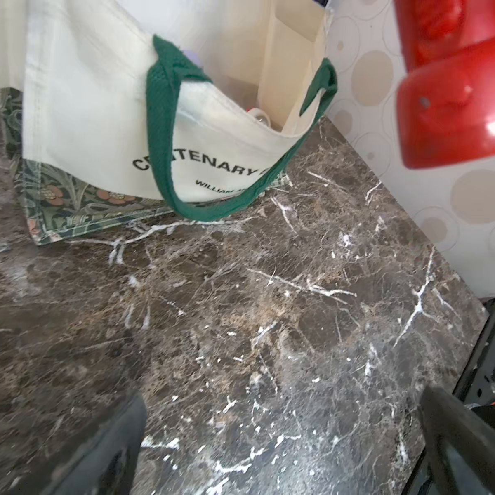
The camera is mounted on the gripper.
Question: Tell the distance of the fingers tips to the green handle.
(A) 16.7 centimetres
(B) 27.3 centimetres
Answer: (A) 16.7 centimetres

